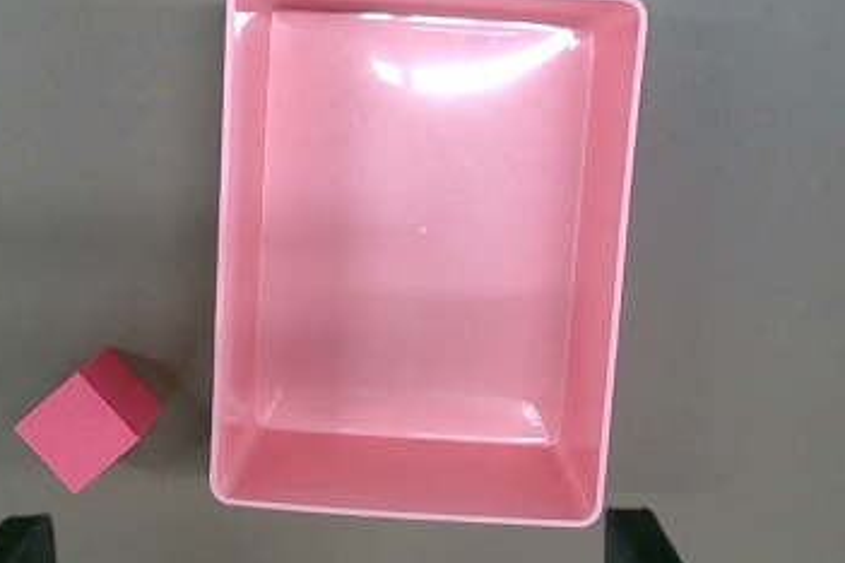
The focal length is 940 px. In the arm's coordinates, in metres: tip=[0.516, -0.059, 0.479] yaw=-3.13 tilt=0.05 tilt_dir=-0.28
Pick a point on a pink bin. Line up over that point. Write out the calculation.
Pink bin: at (244, 234)
Where the gripper would land: (402, 204)
Error right in the image ≈ -0.100 m
Error up in the image ≈ -0.013 m
Image right, in the arm's axes = (cos(yaw), sin(yaw)) = (cos(-3.13), sin(-3.13)) = (-1.000, -0.012)
Image up, in the arm's axes = (-sin(yaw), cos(yaw)) = (0.012, -1.000)
Move = error right * image right + error up * image up = -0.100 * (-1.000, -0.012) + (-0.013) * (0.012, -1.000) = (0.100, 0.014) m
Target = tip + move = (0.516, -0.059) + (0.100, 0.014) = (0.616, -0.045) m
Distance to move = sqrt(0.100^2 + 0.014^2) = 0.101 m
Lined up already (within 0.02 m)? 0.101 >= 0.02, so no
